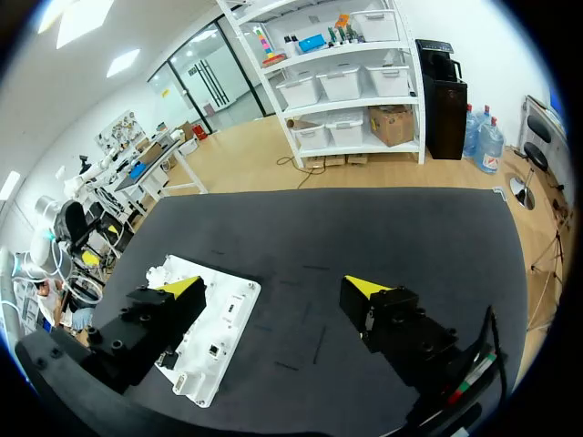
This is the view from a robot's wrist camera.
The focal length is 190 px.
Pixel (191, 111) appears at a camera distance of 3.129 metres.
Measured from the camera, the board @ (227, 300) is 0.276 metres away.
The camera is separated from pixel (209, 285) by 0.336 metres.
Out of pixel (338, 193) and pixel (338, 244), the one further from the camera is pixel (338, 193).
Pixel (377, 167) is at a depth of 1.352 metres.
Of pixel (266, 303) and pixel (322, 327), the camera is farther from pixel (266, 303).
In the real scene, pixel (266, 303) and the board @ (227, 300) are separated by 0.063 metres, point to point.
